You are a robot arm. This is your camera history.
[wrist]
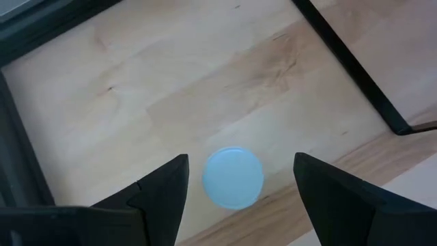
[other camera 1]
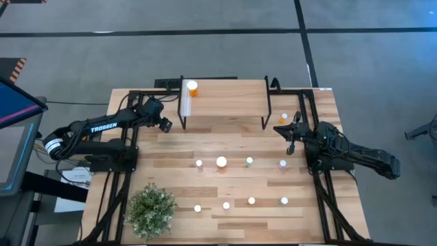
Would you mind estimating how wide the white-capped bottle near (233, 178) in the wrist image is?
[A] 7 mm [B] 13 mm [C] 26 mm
[C] 26 mm
